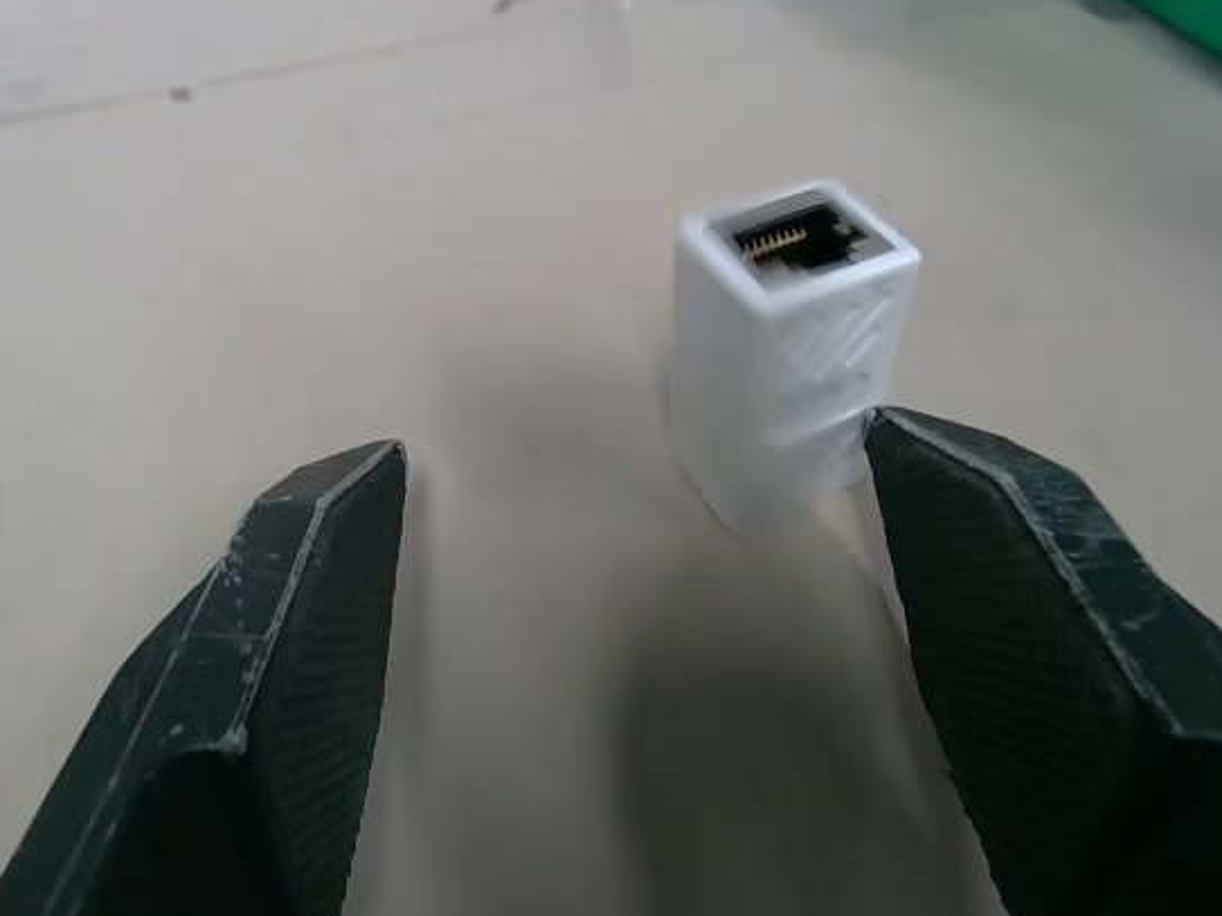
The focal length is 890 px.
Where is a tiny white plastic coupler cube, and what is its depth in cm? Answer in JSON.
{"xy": [793, 356], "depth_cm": 9.0}
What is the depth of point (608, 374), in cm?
12.5
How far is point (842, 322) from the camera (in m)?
0.09
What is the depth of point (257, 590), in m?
0.07
